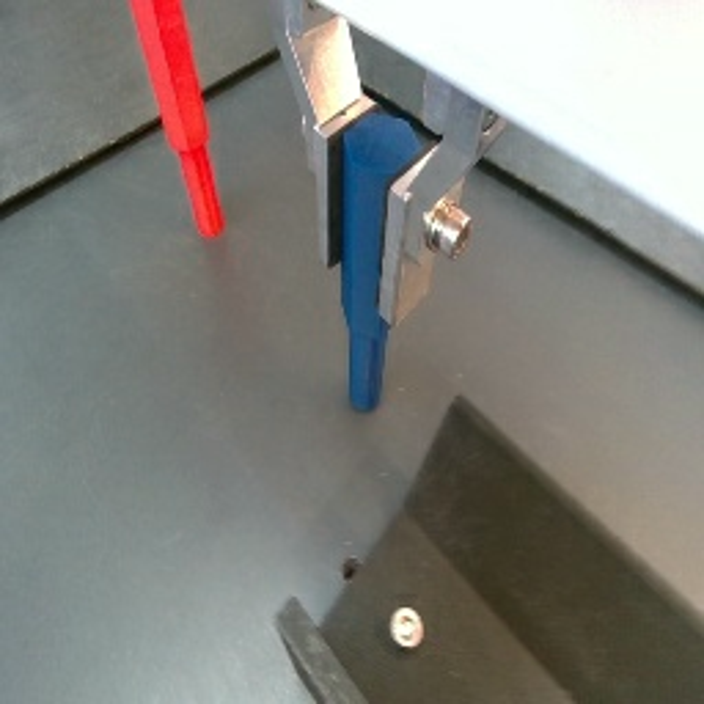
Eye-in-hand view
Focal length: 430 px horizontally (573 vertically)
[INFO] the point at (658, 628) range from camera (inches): 4.9
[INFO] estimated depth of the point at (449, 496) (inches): 6.2
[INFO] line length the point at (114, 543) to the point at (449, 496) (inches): 5.2
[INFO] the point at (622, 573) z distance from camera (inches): 5.1
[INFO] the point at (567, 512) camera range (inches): 5.4
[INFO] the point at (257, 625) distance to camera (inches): 6.1
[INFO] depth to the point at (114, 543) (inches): 6.7
